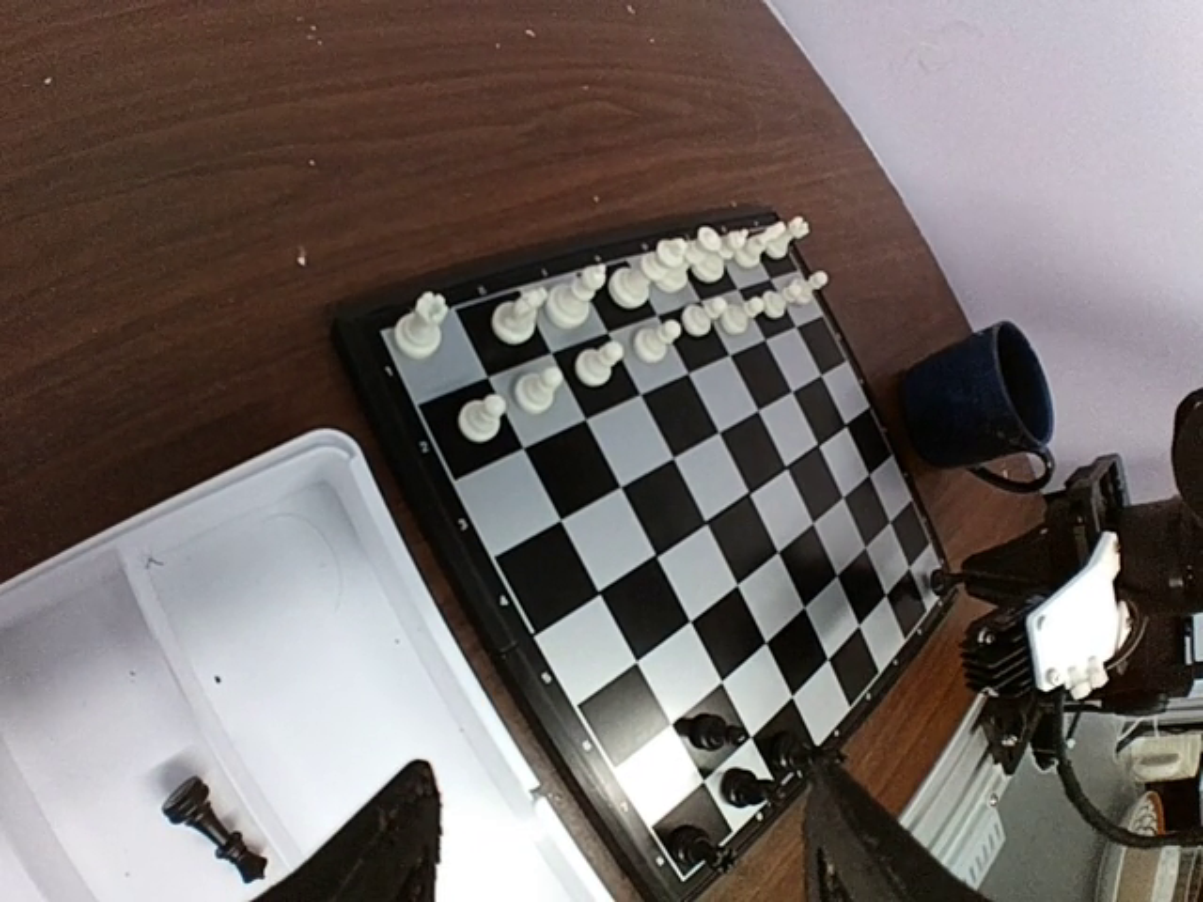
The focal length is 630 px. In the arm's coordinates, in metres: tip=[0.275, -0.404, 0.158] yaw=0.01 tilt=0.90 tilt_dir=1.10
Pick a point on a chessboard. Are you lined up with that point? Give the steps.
Chessboard: pixel (687, 553)
Spot straight below the gripper: (426, 727)
Offset right in the picture ≈ 0.105 m
Offset up in the picture ≈ 0.076 m
Picture right, in the arm's axes = (cos(yaw), sin(yaw)) = (cos(0.01), sin(0.01)) = (1.000, 0.010)
Picture up, in the arm's axes = (-sin(yaw), cos(yaw)) = (-0.010, 1.000)
Move = offset right × picture right + offset up × picture up = 0.105 × (1.000, 0.010) + 0.076 × (-0.010, 1.000) = (0.104, 0.077) m
Target = tip + move = (0.275, -0.404) + (0.104, 0.077) = (0.379, -0.327) m
Length of the move = √(0.104² + 0.077²) = 0.129 m
Lined up (within 0.02 m)? 0.129 ≥ 0.02, so no
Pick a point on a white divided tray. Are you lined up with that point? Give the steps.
White divided tray: pixel (249, 637)
Spot straight below the gripper: (426, 727)
Offset right in the picture ≈ -0.066 m
Offset up in the picture ≈ 0.026 m
Picture right, in the arm's axes = (cos(yaw), sin(yaw)) = (cos(0.01), sin(0.01)) = (1.000, 0.010)
Picture up, in the arm's axes = (-sin(yaw), cos(yaw)) = (-0.010, 1.000)
Move = offset right × picture right + offset up × picture up = -0.066 × (1.000, 0.010) + 0.026 × (-0.010, 1.000) = (-0.066, 0.025) m
Target = tip + move = (0.275, -0.404) + (-0.066, 0.025) = (0.209, -0.379) m
Length of the move = √((-0.066)² + 0.025²) = 0.071 m
Lined up (within 0.02 m)? 0.071 ≥ 0.02, so no
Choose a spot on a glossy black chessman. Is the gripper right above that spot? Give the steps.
Glossy black chessman: pixel (707, 731)
Spot straight below the gripper: (426, 727)
Offset right in the picture ≈ 0.115 m
Offset up in the picture ≈ -0.001 m
Picture right, in the arm's axes = (cos(yaw), sin(yaw)) = (cos(0.01), sin(0.01)) = (1.000, 0.010)
Picture up, in the arm's axes = (-sin(yaw), cos(yaw)) = (-0.010, 1.000)
Move = offset right × picture right + offset up × picture up = 0.115 × (1.000, 0.010) + (-0.001) × (-0.010, 1.000) = (0.115, 0.000) m
Target = tip + move = (0.275, -0.404) + (0.115, 0.000) = (0.390, -0.404) m
Length of the move = √(0.115² + 0.000²) = 0.115 m
Lined up (within 0.02 m)? 0.115 ≥ 0.02, so no
